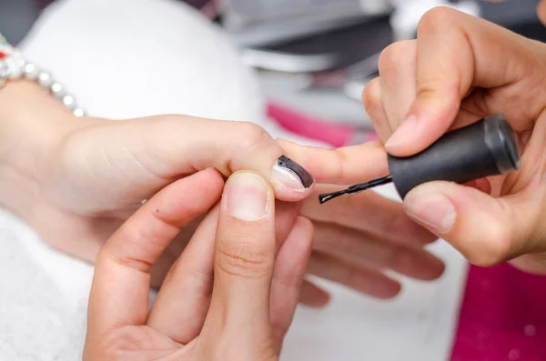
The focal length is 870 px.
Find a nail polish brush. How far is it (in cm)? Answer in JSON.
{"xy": [451, 158], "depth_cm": 29.0}
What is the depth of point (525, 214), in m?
0.289
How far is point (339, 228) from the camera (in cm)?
40.7
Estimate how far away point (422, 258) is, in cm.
40.8
